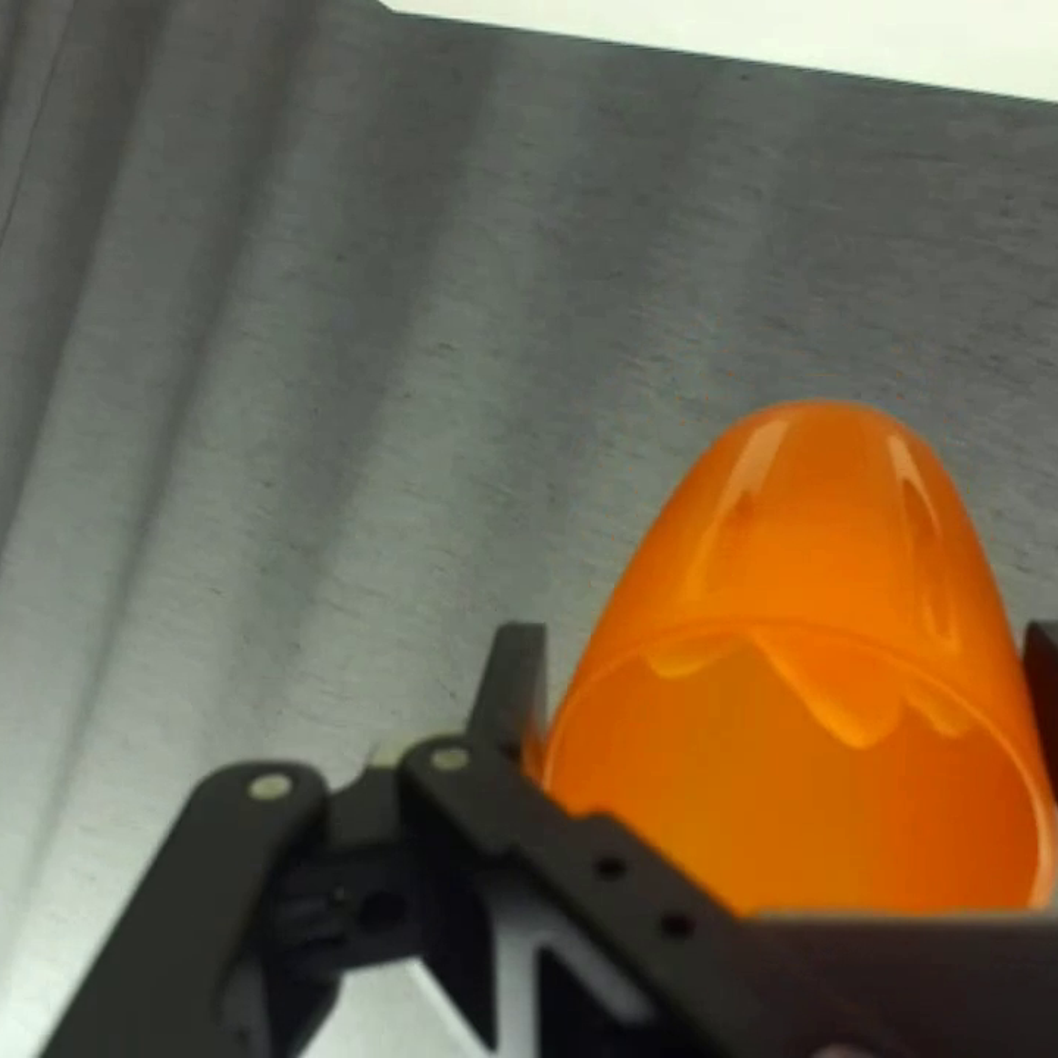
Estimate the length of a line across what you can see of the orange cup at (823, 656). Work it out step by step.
Physical size ~ 6.0 cm
Edges: (581, 659), (1016, 655)
Size in pixels = sqrt((1016 - 581)**2 + (659 - 655)**2) = 435 px
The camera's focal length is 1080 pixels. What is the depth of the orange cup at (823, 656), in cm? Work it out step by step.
Distance from the camera = focal length * physical size / size in pixels = 1080 * 6.0 / 435 = 14.9 cm
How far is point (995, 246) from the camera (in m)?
0.944
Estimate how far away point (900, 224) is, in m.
0.986
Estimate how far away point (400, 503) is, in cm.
128.2
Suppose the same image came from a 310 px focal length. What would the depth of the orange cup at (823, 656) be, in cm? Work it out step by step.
Distance from the camera = focal length * physical size / size in pixels = 310 * 6.0 / 435 = 4.3 cm
